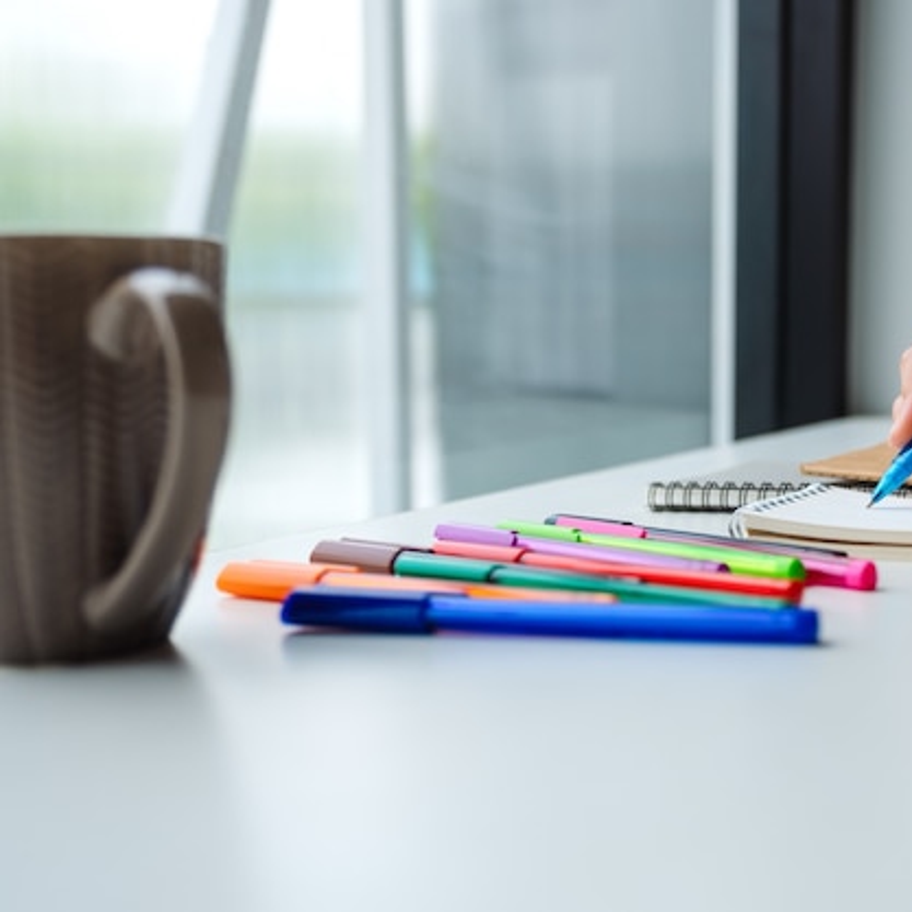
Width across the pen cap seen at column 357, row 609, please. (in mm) Around 11 millimetres, I'd say.
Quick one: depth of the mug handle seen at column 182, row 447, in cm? Roughly 51.3 centimetres from the viewpoint.
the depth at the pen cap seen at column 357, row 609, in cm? Roughly 58.9 centimetres from the viewpoint.
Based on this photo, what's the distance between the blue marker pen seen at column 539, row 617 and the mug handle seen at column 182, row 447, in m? Roughly 0.118 metres.
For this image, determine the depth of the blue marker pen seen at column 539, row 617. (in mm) Maybe 586 millimetres.
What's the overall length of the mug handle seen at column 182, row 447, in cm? Somewhere around 8.5 centimetres.
